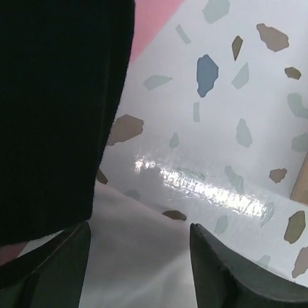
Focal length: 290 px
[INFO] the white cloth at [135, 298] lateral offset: 0.3 cm to the left.
